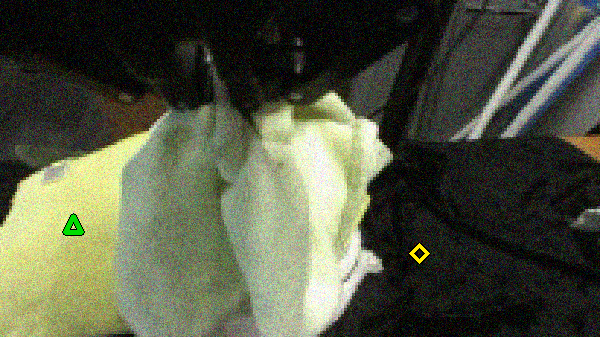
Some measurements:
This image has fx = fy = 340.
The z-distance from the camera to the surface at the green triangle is 24 centimeters.
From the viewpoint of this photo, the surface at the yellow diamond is 34 centimeters away.
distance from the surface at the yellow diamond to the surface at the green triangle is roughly 30 centimeters
